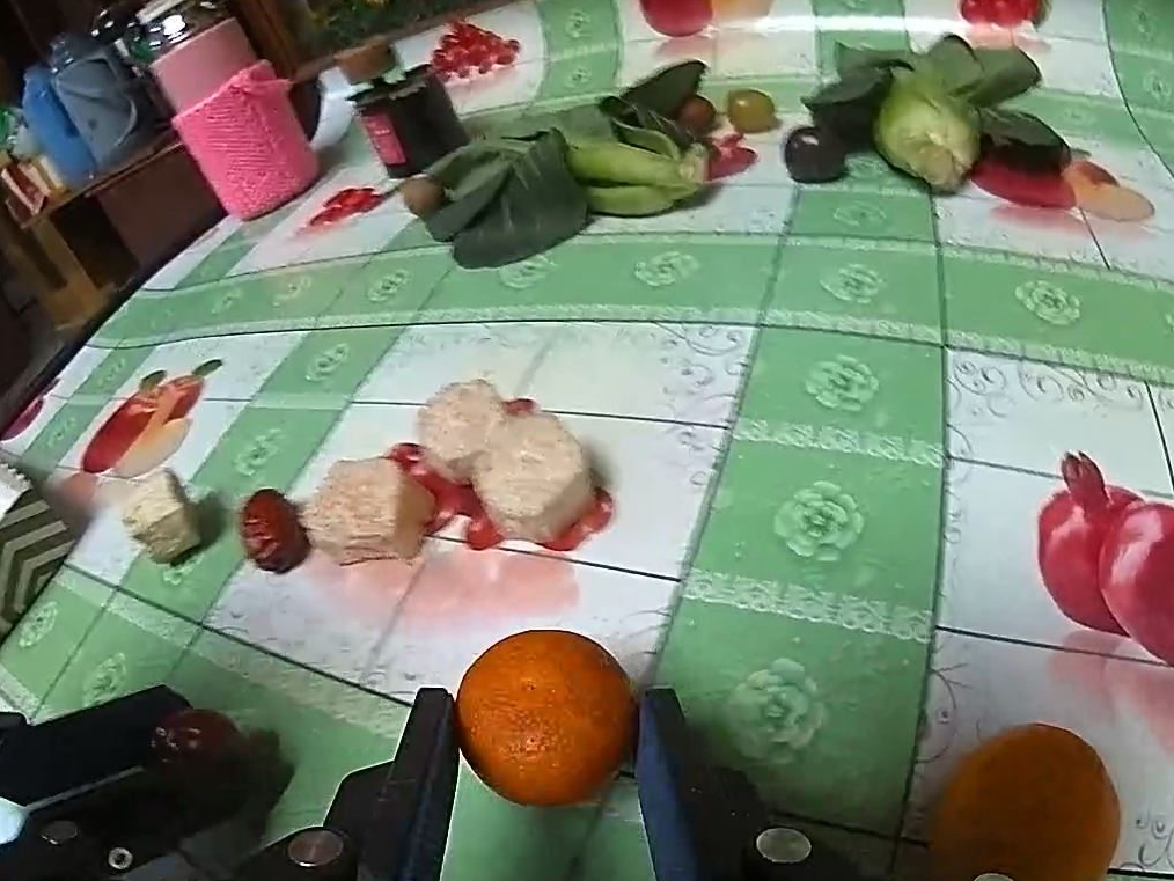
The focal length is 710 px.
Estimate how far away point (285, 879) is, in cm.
7.2
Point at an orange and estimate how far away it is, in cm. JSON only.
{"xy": [542, 709], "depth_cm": 10.9}
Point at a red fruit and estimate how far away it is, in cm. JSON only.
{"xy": [1077, 520], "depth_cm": 13.5}
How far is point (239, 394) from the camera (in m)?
0.29
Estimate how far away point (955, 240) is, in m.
0.21
